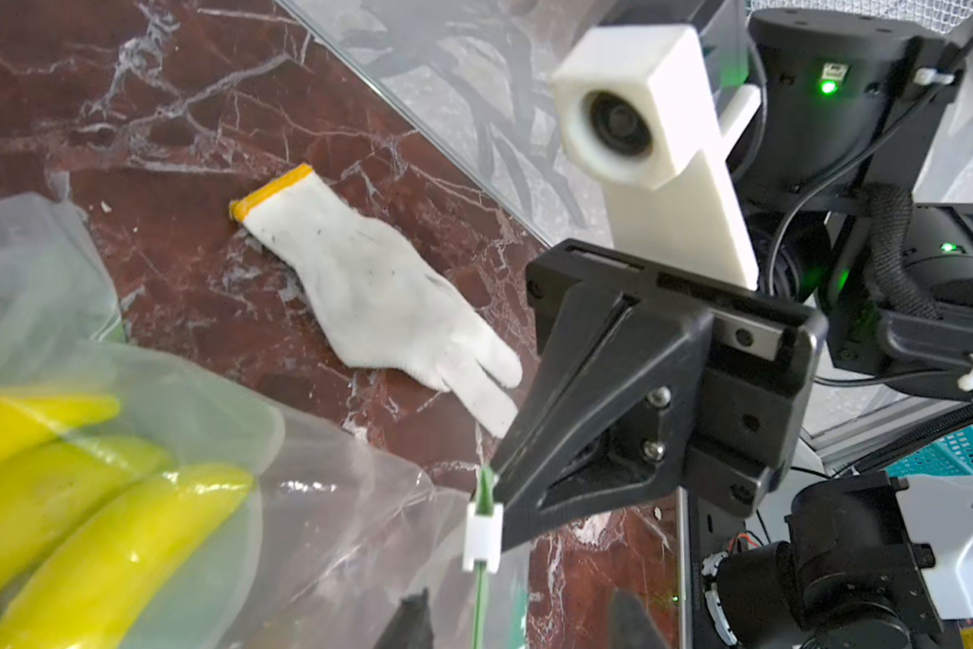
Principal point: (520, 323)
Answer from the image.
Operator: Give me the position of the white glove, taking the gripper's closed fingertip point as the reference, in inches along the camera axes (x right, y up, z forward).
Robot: [-3.1, 2.2, 9.0]
